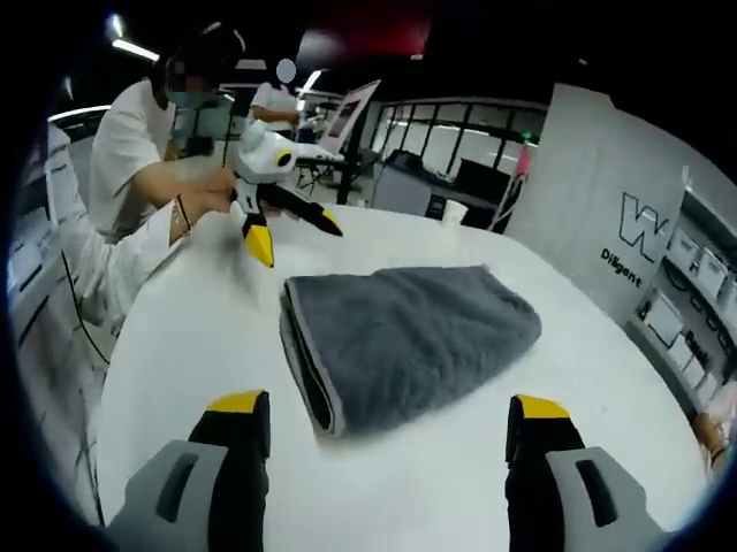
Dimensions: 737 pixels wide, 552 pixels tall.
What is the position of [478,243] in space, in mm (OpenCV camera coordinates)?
(306, -137, 727)

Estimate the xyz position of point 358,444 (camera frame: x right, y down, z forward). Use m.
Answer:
(-0.019, 0.123, 0.160)

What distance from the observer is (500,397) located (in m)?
0.23

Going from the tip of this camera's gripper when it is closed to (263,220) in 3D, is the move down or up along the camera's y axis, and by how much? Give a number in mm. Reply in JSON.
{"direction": "up", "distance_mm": 131}

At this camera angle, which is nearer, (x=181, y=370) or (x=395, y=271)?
(x=181, y=370)

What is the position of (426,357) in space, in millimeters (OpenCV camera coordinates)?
(44, 71, 234)

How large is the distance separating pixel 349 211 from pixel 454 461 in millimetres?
599

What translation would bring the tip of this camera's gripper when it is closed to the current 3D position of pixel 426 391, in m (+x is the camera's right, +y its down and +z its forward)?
(0.028, 0.040, 0.075)

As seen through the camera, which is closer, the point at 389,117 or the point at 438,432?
the point at 438,432

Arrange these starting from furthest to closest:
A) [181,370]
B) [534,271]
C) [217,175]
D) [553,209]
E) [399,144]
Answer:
[399,144], [553,209], [534,271], [217,175], [181,370]

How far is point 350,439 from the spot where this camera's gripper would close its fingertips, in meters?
0.08

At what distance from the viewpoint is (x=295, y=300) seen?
0.797 feet

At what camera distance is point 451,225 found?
74.3 centimetres

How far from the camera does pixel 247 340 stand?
8.18 inches

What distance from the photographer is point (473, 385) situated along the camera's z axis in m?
0.23

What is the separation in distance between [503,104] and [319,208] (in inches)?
158.74

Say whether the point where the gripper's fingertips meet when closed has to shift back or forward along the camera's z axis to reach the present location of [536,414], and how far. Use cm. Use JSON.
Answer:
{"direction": "back", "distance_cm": 5.1}

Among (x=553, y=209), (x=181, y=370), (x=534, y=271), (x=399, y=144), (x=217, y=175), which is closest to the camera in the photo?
(x=181, y=370)

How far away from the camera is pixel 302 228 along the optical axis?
454 mm

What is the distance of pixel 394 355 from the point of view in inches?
8.97

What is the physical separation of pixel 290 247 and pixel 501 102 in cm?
410.7

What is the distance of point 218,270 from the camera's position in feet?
0.90

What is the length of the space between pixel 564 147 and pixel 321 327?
9.366 ft

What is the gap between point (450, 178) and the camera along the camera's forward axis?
283.8 cm

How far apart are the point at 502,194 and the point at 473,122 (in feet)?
6.05

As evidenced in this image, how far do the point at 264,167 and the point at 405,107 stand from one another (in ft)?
20.04

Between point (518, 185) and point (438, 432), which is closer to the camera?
point (438, 432)
